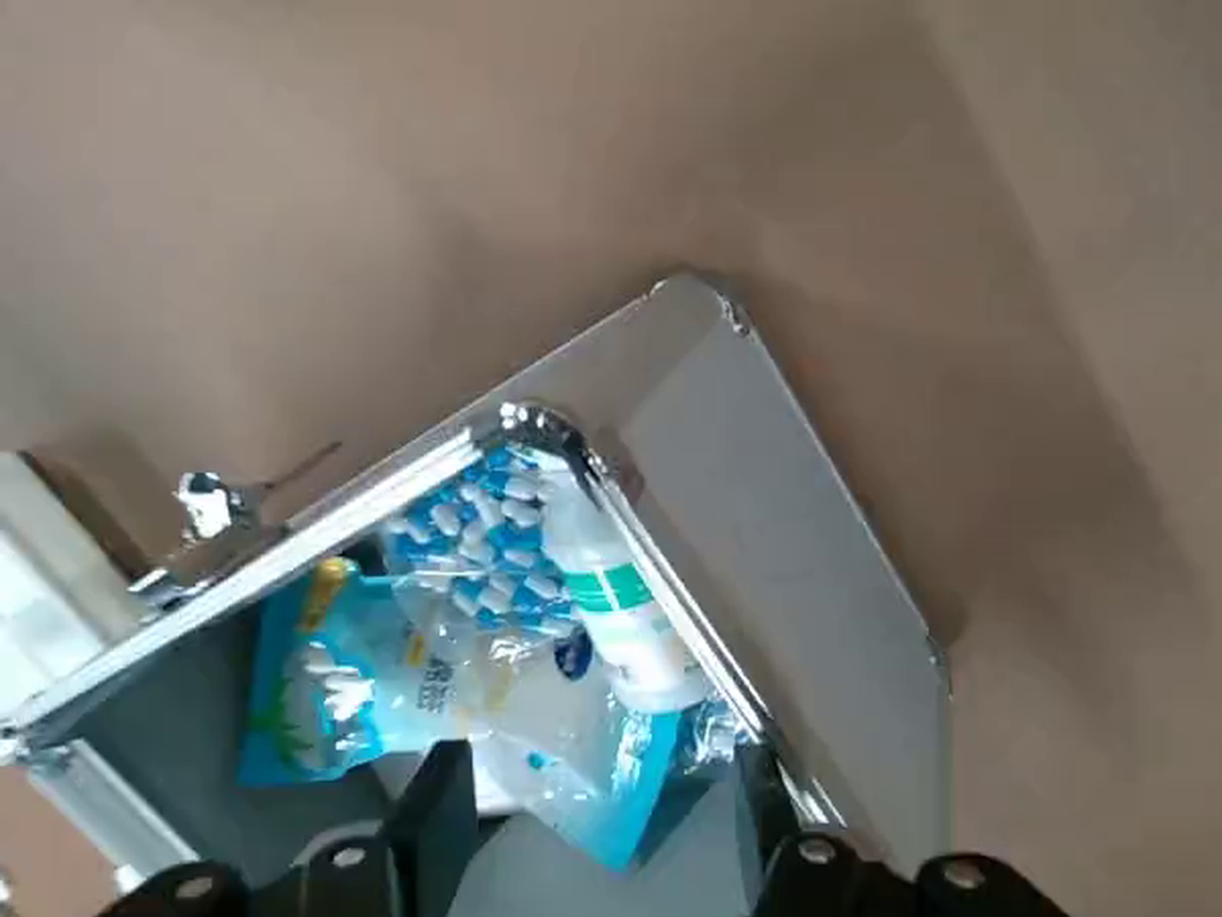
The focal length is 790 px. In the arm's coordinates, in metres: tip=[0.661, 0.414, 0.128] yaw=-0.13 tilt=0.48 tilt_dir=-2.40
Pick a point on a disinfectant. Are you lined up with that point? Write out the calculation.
Disinfectant: pixel (622, 612)
Going straight down, the gripper lands at: (748, 491)
Offset right in the picture ~ -0.024 m
Offset up in the picture ~ -0.015 m
Picture right, in the arm's axes = (cos(yaw), sin(yaw)) = (cos(-0.13), sin(-0.13)) = (0.992, -0.130)
Picture up, in the arm's axes = (-sin(yaw), cos(yaw)) = (0.130, 0.992)
Move = offset right * picture right + offset up * picture up = -0.024 * (0.992, -0.130) + (-0.015) * (0.130, 0.992) = (-0.026, -0.012) m
Goal = tip + move = (0.661, 0.414) + (-0.026, -0.012) = (0.635, 0.402) m
Length of the move = sqrt((-0.026)**2 + (-0.012)**2) = 0.029 m
Lined up (within 0.02 m)? 0.029 >= 0.02, so no
